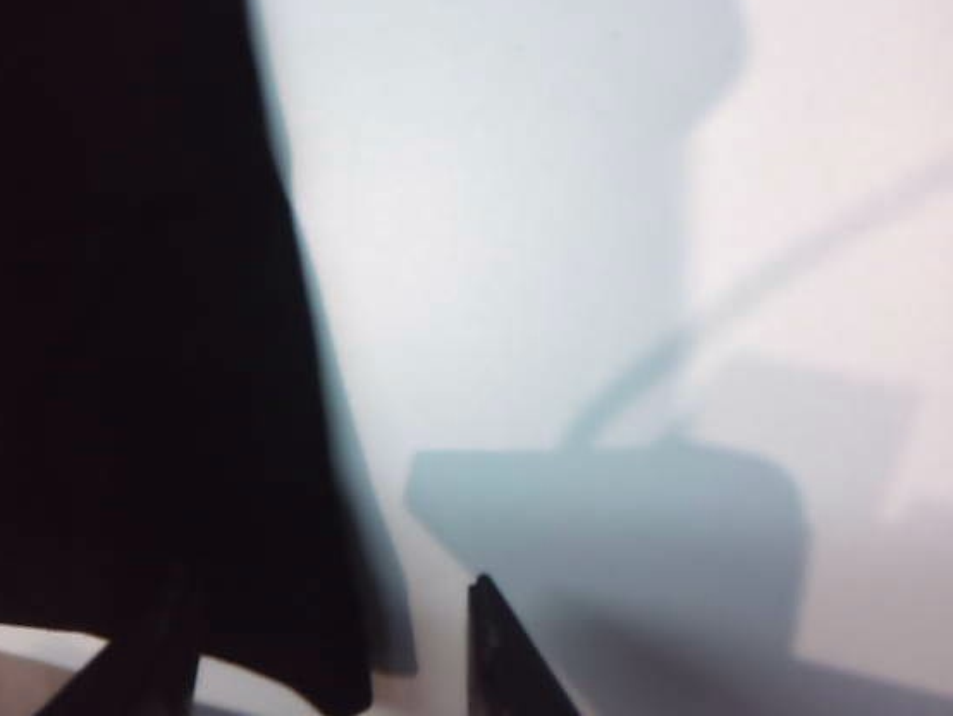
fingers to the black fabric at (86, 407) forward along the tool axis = 5.6 cm
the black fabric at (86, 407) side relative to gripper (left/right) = left
